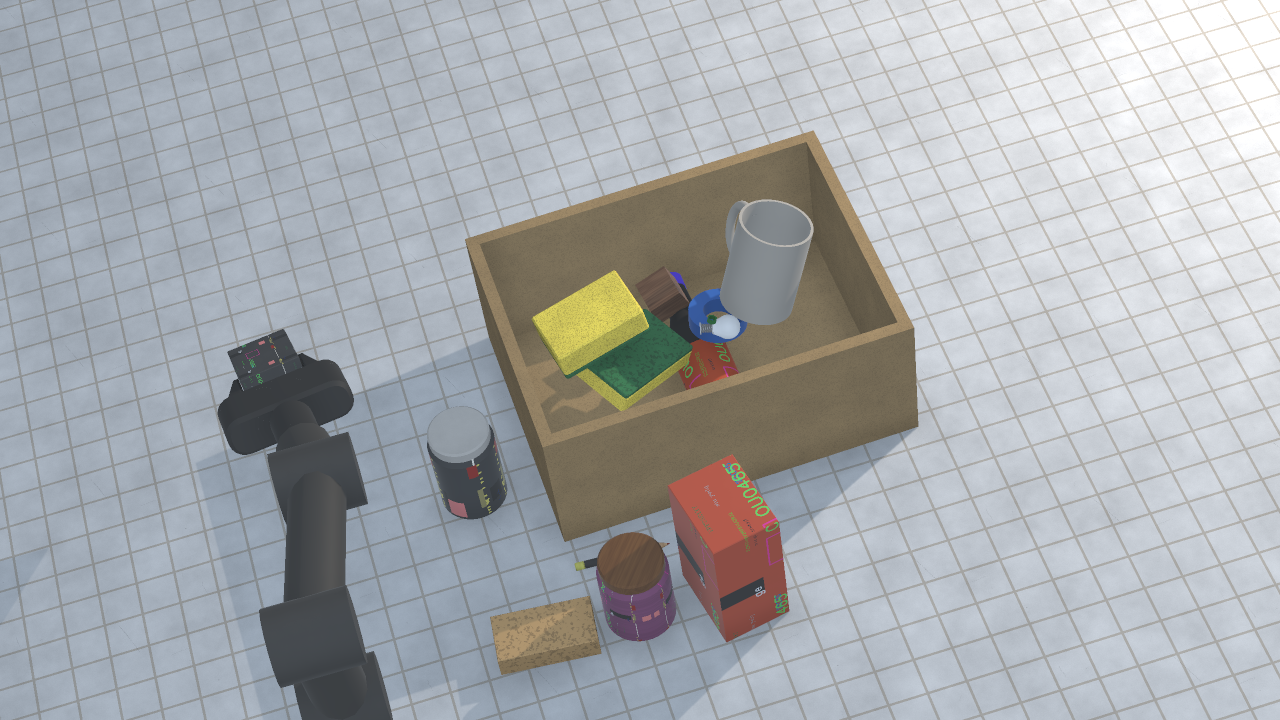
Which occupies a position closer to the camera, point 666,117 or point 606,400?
point 606,400

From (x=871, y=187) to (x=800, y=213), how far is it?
0.27 m

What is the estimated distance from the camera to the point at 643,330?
276.0cm

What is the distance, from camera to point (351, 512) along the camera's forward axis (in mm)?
2826

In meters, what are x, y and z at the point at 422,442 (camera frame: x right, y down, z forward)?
(-0.239, 0.090, 2.874)

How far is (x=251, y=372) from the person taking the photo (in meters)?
2.71

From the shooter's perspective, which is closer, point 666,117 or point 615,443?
point 615,443

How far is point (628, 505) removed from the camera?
275.8cm

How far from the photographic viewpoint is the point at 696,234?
291.5cm

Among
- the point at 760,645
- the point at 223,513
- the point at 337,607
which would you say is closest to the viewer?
the point at 337,607

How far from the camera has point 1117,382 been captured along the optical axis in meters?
2.82

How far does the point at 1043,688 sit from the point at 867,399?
1.180 feet

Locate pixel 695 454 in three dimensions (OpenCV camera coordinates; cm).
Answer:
(5.8, 9.8, 272.8)

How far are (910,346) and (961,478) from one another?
6.47 inches

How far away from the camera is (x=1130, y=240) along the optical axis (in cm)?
294.2

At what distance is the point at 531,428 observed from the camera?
8.921 ft

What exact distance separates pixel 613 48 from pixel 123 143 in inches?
24.07
